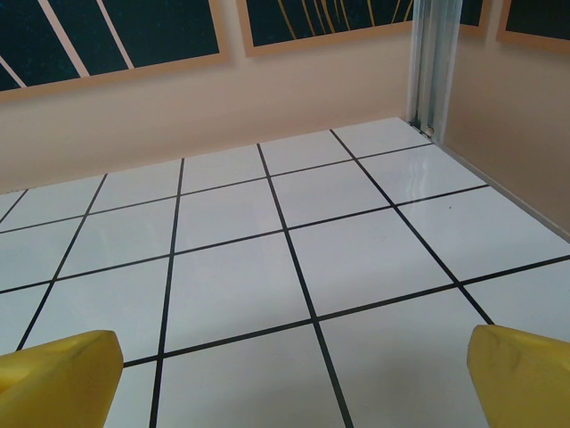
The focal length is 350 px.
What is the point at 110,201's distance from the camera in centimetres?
39.0

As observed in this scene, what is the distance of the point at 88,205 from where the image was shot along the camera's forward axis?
38.9cm

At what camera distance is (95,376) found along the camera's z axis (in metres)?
0.083

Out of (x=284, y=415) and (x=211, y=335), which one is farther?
(x=211, y=335)

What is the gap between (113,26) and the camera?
0.399 meters

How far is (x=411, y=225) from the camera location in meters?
0.292

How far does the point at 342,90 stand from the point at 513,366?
1.502 ft

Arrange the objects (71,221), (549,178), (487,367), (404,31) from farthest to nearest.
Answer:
1. (404,31)
2. (71,221)
3. (549,178)
4. (487,367)

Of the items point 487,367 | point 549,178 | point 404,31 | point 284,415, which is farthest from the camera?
point 404,31

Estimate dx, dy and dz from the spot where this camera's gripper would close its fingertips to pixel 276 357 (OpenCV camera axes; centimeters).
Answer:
(-0.7, 4.8, 11.6)

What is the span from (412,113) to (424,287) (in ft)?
1.141

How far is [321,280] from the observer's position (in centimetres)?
25.5

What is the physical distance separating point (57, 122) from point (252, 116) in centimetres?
24.6

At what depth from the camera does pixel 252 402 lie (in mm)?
188

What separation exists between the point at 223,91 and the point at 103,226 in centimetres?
22.6

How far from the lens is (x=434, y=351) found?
199 mm

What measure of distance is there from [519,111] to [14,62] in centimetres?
55.6

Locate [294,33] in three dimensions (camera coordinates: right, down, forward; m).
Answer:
(0.012, -0.230, 0.437)

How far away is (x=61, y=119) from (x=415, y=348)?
47.1cm

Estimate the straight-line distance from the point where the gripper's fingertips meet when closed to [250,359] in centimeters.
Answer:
12.9

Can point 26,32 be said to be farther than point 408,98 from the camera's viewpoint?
No

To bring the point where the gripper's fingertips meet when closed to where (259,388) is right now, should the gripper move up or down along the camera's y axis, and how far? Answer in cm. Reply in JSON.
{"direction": "down", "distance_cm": 6.0}

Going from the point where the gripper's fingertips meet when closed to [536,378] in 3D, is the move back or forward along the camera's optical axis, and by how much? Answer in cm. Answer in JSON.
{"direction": "back", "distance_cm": 2.4}

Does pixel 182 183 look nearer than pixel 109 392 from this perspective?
No

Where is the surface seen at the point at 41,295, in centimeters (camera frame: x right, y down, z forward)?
(-19.5, 6.2, 27.9)

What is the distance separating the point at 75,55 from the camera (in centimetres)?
40.6

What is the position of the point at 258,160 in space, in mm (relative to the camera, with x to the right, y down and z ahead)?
(-32, -70, 427)
